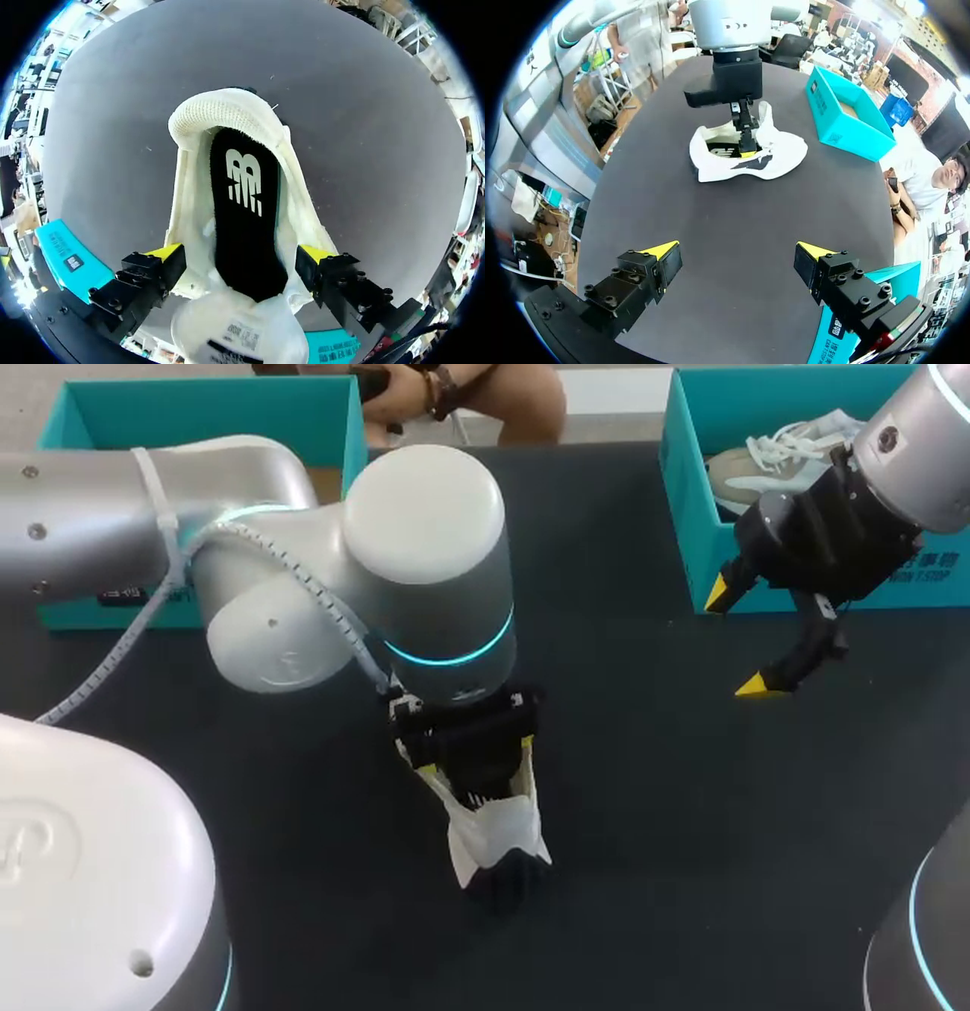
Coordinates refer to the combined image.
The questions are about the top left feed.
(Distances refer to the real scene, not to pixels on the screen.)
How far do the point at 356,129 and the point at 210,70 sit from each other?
191 millimetres

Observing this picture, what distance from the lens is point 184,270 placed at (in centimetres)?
9.8

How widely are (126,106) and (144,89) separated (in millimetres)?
43

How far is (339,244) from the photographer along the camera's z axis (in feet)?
0.577

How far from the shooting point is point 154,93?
0.559 ft

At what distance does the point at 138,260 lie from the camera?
0.216 ft

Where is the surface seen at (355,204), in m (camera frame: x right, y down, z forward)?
(0.144, 0.024, 0.165)

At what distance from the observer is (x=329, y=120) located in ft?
0.504

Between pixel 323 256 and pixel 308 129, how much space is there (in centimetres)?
13.4

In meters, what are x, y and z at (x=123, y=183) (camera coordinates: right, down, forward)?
(-0.183, -0.004, 0.199)

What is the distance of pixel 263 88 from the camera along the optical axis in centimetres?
15.6

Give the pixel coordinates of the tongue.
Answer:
(226,334)

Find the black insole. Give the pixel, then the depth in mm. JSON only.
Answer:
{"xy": [243, 220], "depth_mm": 130}

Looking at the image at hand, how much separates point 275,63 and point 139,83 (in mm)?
196

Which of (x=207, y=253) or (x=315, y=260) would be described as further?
(x=207, y=253)

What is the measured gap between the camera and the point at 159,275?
6.5 centimetres

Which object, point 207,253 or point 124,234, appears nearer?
point 207,253

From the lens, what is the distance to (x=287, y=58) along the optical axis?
0.474 feet

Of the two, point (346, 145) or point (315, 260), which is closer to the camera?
point (315, 260)
